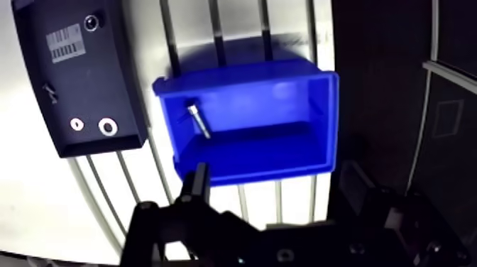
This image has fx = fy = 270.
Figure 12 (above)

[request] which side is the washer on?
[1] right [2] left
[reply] [2] left
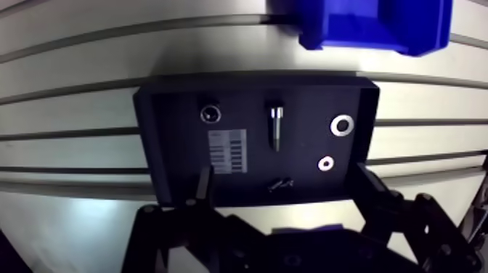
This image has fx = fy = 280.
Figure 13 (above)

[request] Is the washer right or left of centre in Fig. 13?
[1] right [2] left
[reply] [1] right
